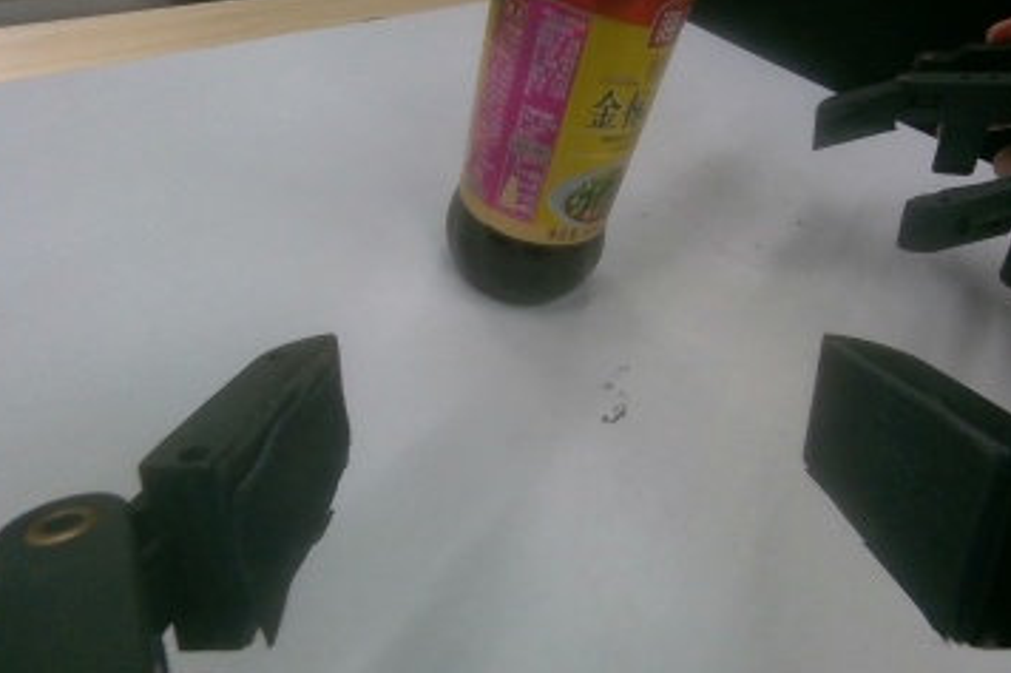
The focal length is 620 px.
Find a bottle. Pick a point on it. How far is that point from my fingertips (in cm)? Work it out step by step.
Where the fingertips would meet: pixel (569, 373), depth ≈ 11.4 cm
Bottle: pixel (577, 44), depth ≈ 17.9 cm
Forward = object depth - fingertip depth = 17.9 - 11.4 = 6.5 cm
Right of the fingertips ≈ 0.8 cm
Down from the fingertips ≈ -9.1 cm
Total distance = √(forward² + right² + down²) = √(6.5² + 0.8² + (-9.1)²) = 11.2 cm
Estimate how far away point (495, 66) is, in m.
0.197
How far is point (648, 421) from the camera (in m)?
0.230
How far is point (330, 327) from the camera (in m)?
0.229
